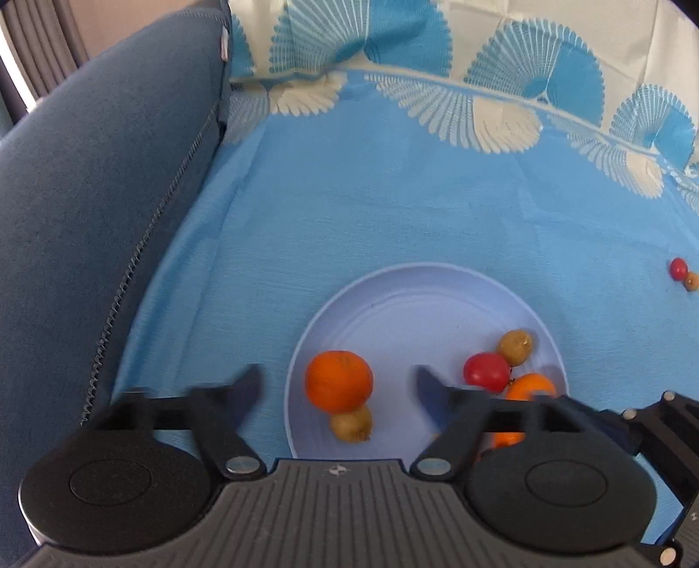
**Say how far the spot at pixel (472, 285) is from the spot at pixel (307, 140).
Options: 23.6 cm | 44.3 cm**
23.6 cm

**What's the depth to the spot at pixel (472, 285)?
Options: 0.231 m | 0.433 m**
0.231 m

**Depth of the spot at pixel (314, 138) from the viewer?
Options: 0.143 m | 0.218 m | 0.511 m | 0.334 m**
0.334 m

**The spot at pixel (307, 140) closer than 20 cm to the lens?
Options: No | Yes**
No

